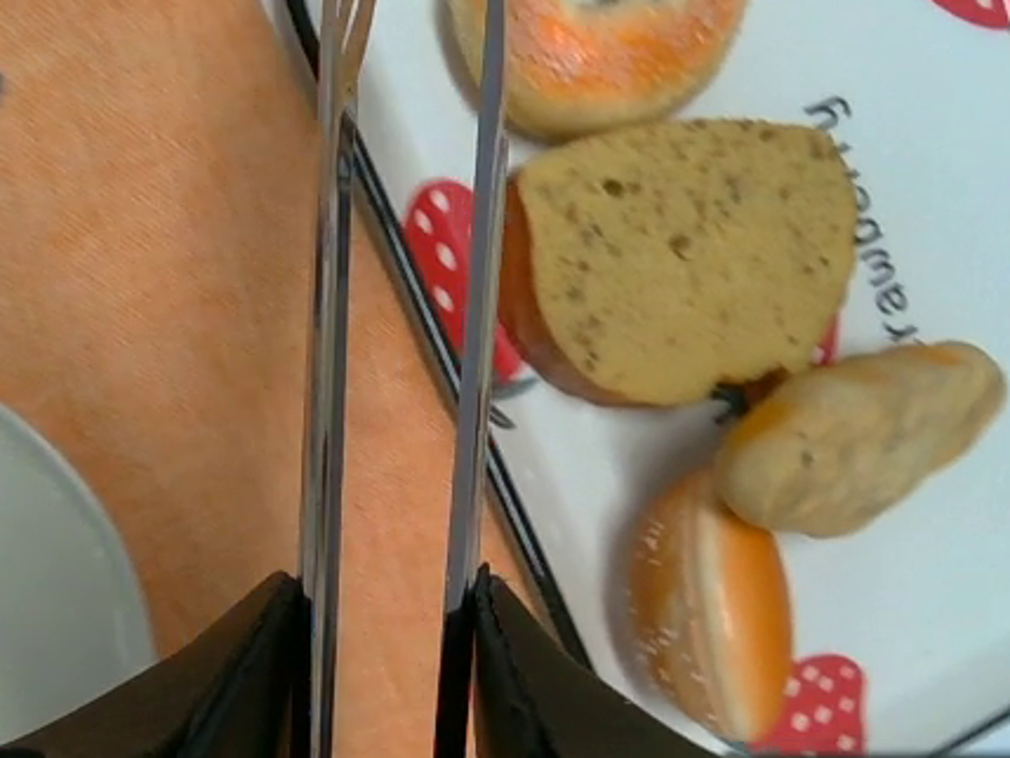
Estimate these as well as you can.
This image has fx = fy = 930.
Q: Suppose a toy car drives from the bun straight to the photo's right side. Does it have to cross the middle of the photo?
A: no
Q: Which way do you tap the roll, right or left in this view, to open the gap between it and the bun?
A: right
